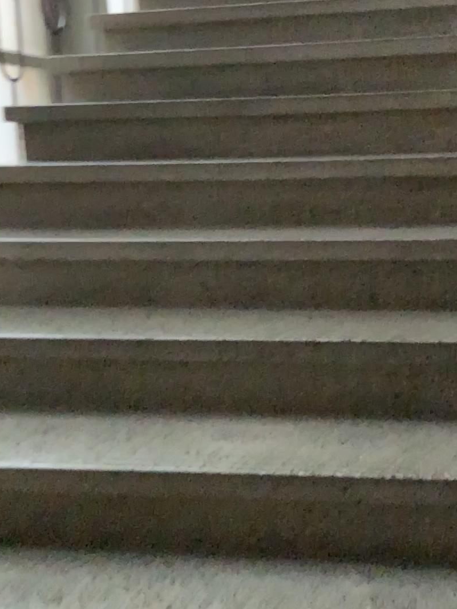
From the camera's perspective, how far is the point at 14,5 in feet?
10.1

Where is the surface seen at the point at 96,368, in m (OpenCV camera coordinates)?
(-0.27, 0.13, 1.89)

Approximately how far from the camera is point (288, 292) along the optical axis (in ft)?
6.68

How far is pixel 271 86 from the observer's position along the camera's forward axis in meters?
2.83

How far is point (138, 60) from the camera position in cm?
311

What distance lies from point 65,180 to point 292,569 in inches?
54.2

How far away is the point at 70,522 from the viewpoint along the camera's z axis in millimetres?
1579

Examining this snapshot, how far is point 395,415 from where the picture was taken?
171cm

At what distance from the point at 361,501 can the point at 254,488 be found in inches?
6.9

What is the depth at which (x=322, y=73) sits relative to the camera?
283cm

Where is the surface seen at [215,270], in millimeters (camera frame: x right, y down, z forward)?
(-28, -76, 2074)

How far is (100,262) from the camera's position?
2129 mm

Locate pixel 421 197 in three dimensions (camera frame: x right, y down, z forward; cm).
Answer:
(46, -26, 221)

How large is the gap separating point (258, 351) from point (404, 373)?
291mm

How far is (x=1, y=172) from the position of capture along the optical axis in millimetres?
2553
